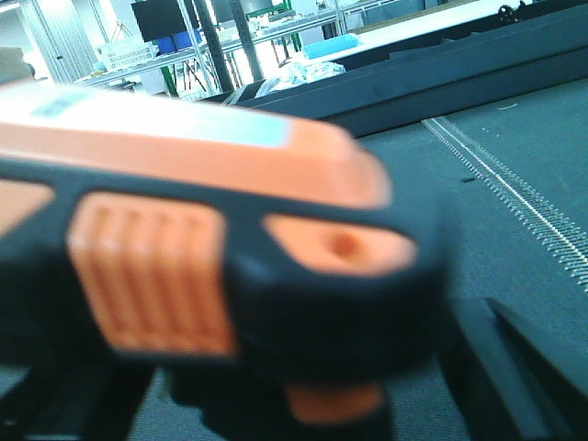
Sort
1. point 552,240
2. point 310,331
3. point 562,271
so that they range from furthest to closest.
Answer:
point 552,240 → point 562,271 → point 310,331

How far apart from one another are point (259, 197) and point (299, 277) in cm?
1.7

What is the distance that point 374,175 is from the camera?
81 mm

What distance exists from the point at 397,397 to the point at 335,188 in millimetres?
190

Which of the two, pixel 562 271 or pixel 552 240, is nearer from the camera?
pixel 562 271

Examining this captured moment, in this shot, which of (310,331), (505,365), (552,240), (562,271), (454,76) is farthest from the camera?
(454,76)

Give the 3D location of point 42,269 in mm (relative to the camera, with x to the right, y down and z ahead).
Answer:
(-36, 9, 66)

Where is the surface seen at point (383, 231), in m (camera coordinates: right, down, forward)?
(0.014, 0.003, 0.069)

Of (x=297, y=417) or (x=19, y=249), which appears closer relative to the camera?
(x=19, y=249)

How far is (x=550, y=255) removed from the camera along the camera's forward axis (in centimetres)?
30.3

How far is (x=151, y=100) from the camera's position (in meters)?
0.094

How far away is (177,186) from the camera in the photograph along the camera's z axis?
0.072 metres

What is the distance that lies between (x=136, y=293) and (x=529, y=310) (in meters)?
0.256

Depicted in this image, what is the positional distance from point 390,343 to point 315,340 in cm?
1.1

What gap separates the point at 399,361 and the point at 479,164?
16.84 inches

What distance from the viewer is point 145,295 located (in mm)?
67

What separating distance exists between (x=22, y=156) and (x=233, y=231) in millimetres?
39

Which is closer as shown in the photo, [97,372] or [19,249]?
[19,249]

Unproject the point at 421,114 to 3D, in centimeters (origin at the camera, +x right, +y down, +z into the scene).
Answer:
(17.5, -13.0, 62.7)

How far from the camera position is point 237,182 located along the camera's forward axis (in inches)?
2.90

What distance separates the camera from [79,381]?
0.280 feet

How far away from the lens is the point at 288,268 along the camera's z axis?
62mm

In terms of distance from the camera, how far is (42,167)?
75mm
